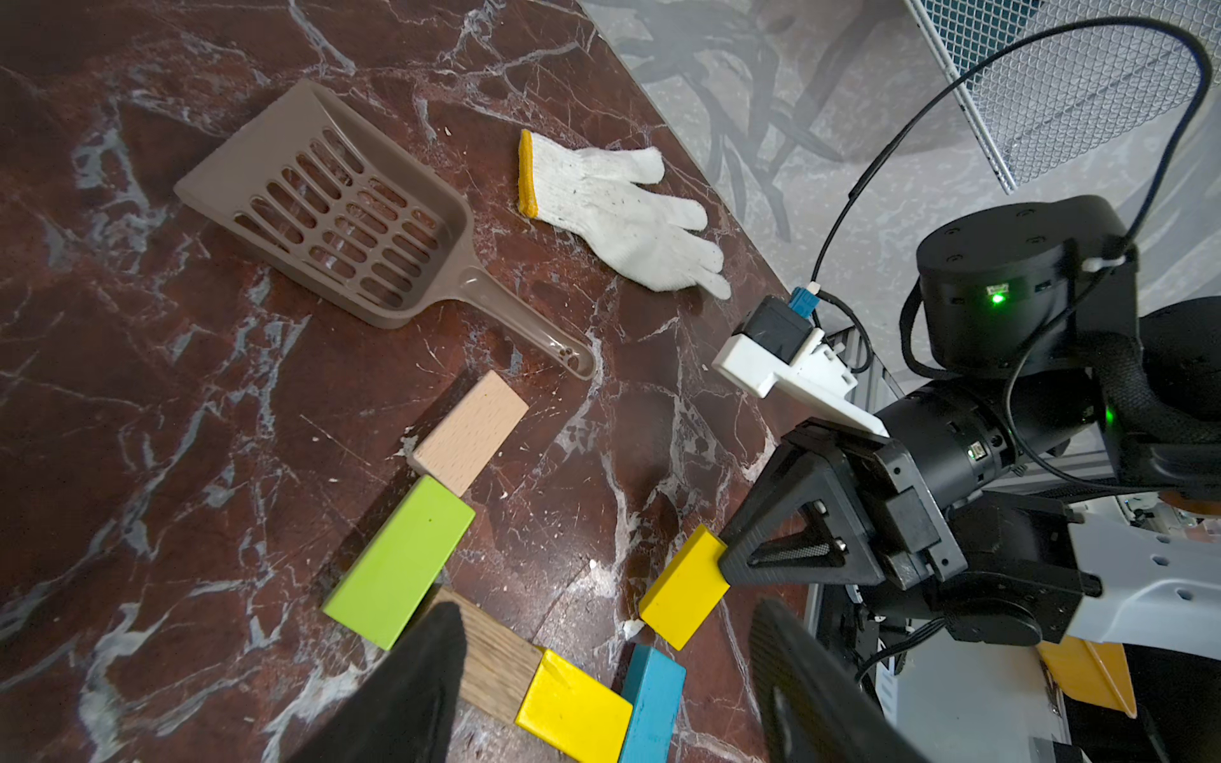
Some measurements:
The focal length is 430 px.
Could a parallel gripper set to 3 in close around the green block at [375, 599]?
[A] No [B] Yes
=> B
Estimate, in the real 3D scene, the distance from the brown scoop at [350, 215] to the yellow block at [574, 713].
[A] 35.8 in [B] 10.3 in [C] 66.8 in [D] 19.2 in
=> B
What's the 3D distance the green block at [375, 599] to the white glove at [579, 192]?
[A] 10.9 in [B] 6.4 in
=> A
